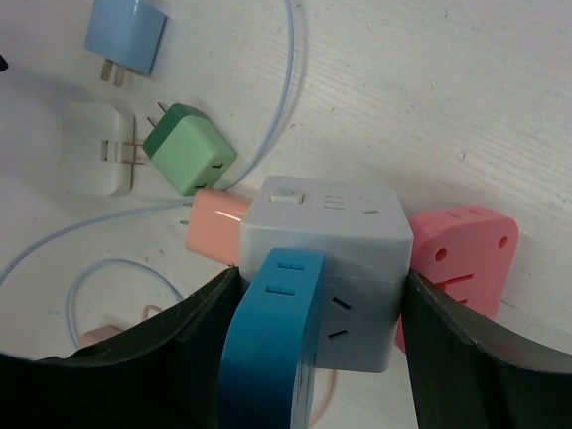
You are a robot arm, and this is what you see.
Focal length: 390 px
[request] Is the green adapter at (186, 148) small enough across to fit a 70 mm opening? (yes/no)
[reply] Yes
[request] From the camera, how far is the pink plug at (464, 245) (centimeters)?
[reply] 15.7
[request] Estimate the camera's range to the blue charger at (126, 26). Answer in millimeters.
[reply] 243
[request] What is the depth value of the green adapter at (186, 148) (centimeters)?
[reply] 23.5
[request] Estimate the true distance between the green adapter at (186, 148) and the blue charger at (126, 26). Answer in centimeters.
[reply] 8.9
